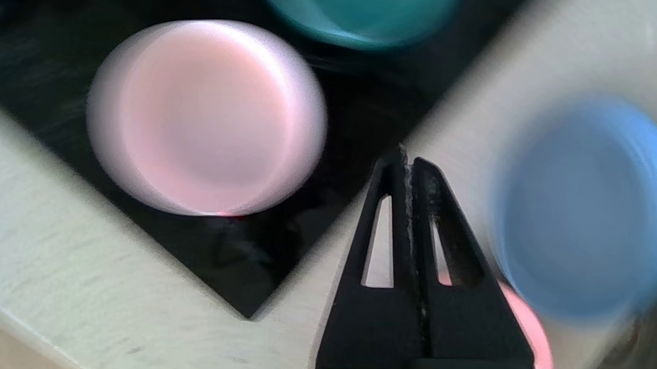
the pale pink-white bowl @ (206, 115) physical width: 6.8 in.
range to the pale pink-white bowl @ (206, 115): 11.9 in.
